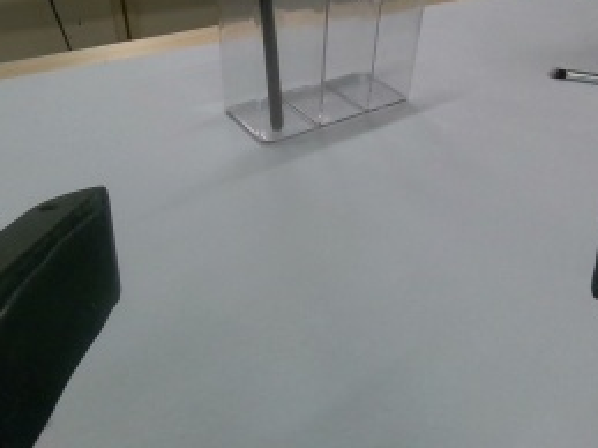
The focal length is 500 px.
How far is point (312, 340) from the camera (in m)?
0.199
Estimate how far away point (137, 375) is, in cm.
18.5
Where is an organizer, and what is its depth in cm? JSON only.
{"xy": [347, 3], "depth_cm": 29.3}
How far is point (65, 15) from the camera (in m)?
1.353
